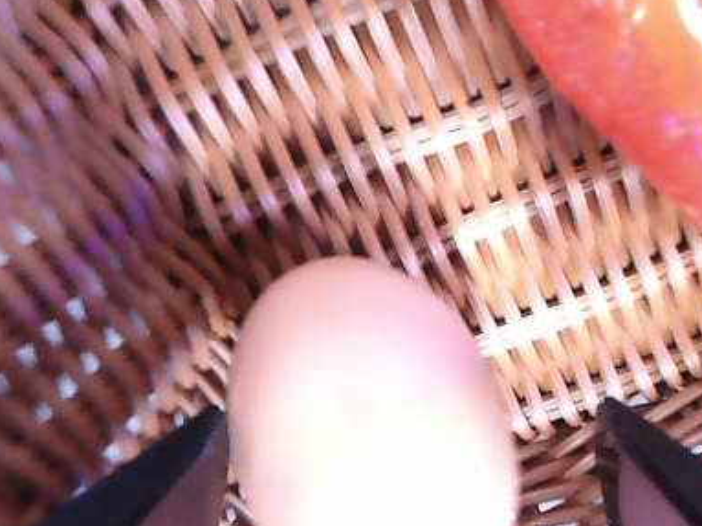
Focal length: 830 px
The z-distance from the camera to the spot at pixel [418, 63] is 6in.
The z-distance from the camera to the spot at pixel [394, 15] is 5in.
The z-distance from the camera to the spot at pixel [462, 81] is 6in.
The z-distance from the camera to the spot at pixel [318, 112] is 6in.
The z-distance from the camera to the spot at pixel [587, 385] is 7in.
The z-distance from the camera to the spot at pixel [257, 504] is 5in.
The camera sees the spot at pixel [173, 277] at a depth of 6in.
